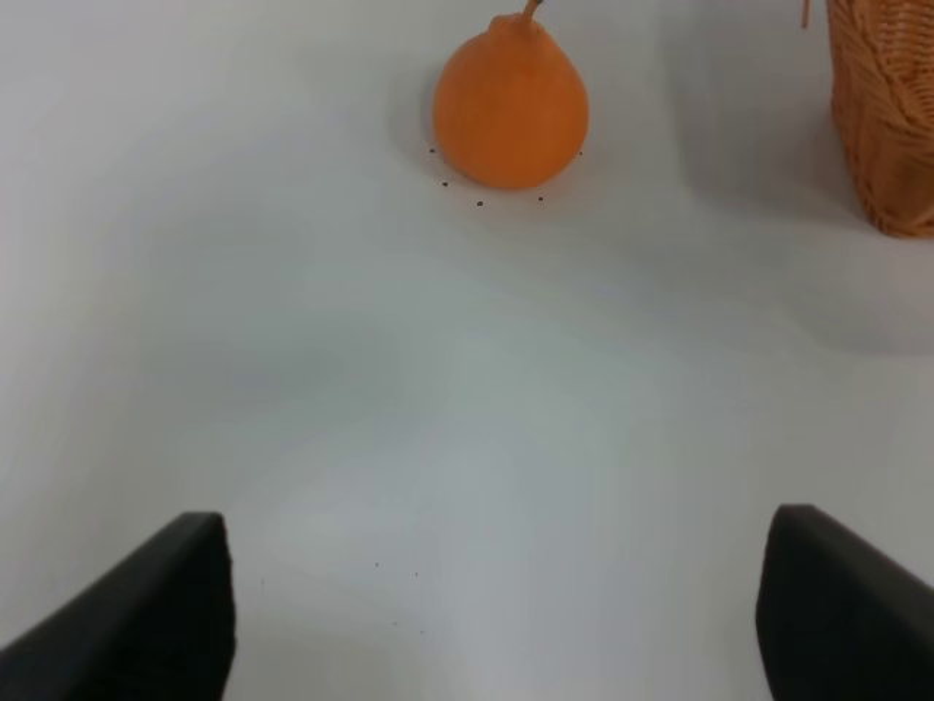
Input: I need the approach-axis distance from the fingertips to the orange located at (511,105).
Options: 14 in | 23 in
Output: 14 in
Input: Need to align with the basket located at (885,117): what's my horizontal and vertical correction?
Options: right by 8 in, then up by 1 in | left by 8 in, then up by 1 in
Output: right by 8 in, then up by 1 in
Input: You're trying to reach the orange located at (511,105). Move left or right?
Options: right | left
Output: right
Input: By how much should the gripper move forward to bring its tips level with the basket located at (885,117)?
Options: 8 in | 5 in | 13 in | 3 in
Output: 13 in
